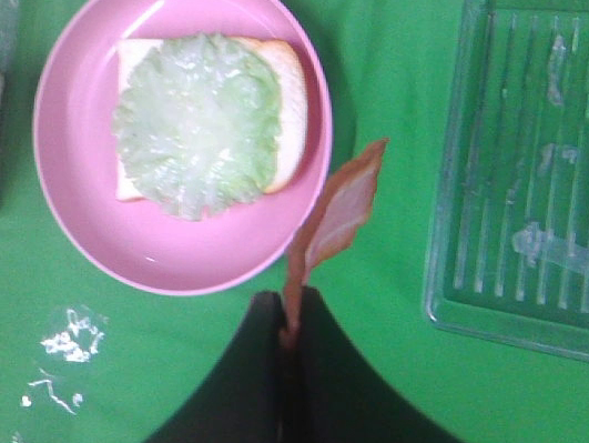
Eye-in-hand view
- Point to a plate.
- (64, 129)
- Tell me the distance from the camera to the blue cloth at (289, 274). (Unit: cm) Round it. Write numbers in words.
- not in the image
- I want to know how far the tray at (541, 151) is from the camera. (Unit: cm) Round it. Write numbers in words.
- thirty-two centimetres
